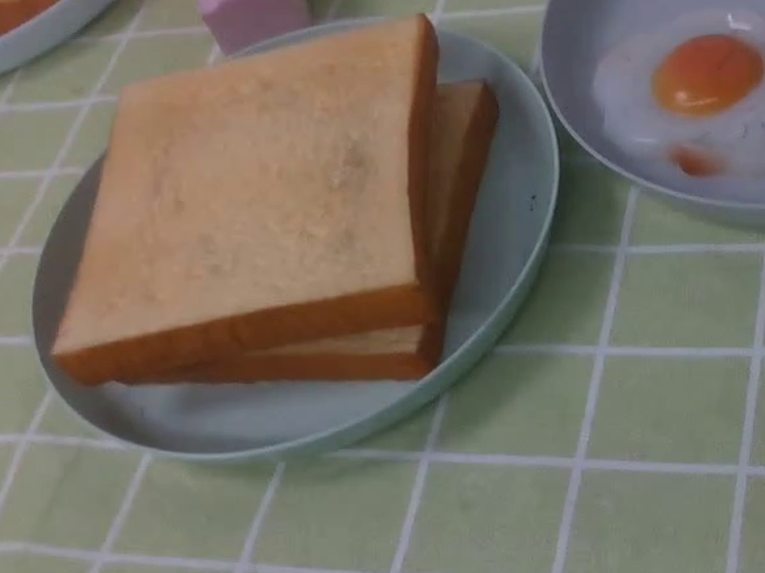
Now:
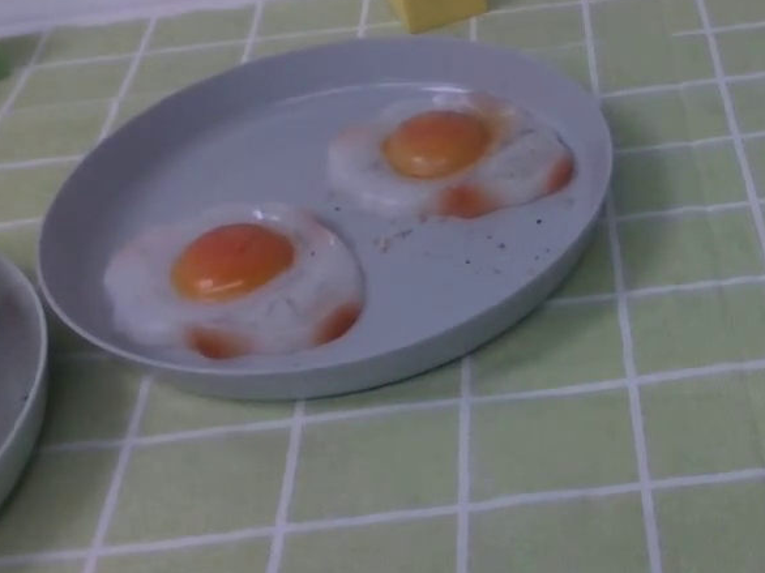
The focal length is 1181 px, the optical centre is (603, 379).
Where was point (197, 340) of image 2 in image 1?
[678, 156]
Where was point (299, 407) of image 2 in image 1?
out of view
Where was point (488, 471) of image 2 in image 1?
out of view
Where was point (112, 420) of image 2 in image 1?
[606, 226]
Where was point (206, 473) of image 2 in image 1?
[691, 288]
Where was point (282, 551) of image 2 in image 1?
[760, 373]
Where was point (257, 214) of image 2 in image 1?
[730, 23]
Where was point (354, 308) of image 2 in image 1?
out of view
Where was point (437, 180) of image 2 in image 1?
out of view
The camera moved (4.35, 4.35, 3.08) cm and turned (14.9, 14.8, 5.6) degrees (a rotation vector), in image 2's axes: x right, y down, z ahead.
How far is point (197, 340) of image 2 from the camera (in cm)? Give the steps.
Match in image 1: (678, 156)
Lens distortion: small
Corrected for the turn = (678, 156) rotated by (-14.9, -14.8, -5.6) degrees = (363, 475)
Shift in x = 363 − 197 = 166 px
Pixels from centre = 363 − 603 = -240 px
Depth = (focal length × move right − pixels from centre × move ahead) / shift = (1181 × 4.35 − (-240) × 3.08) / 166 = (5137.35 − (-739.2)) / 166 = 5876.55 / 166 = 35.4 cm
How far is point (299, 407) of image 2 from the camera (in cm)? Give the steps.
Match in image 1: out of view, so can't triangulate
Depth by eye ≈ 34.2 cm
